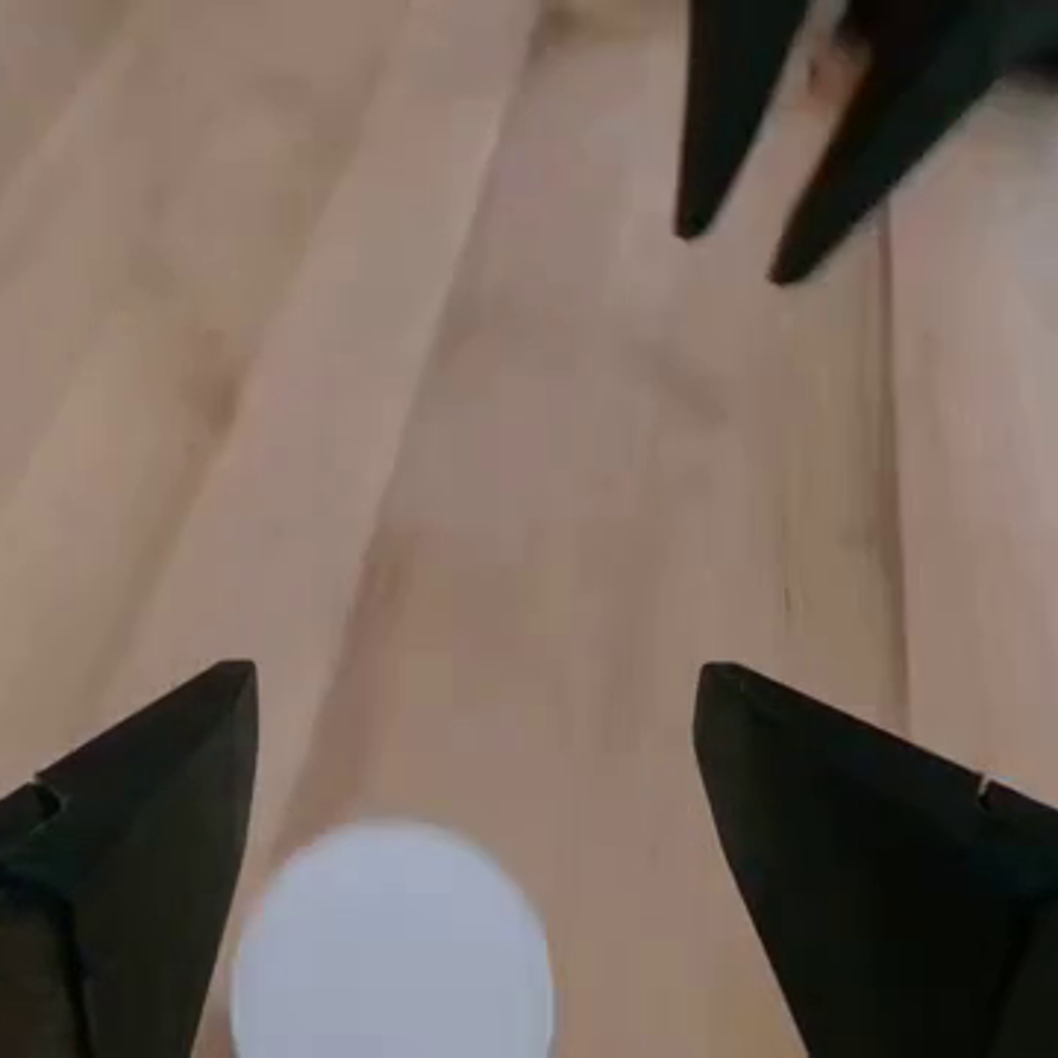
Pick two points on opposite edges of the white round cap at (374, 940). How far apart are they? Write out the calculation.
Physical span ~ 4.4 cm
Opposite edges: (242, 940), (545, 940)
Span in the image = 545 - 242 = 303 px
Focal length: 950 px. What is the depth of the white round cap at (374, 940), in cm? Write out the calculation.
Depth = focal length * physical span / span in the image = 950 * 4.4 / 303 = 13.8 cm
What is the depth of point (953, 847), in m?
0.065
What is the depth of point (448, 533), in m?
0.246
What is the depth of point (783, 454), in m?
0.271
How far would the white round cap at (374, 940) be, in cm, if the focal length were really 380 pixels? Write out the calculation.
Depth = focal length * physical span / span in the image = 380 * 4.4 / 303 = 5.5 cm
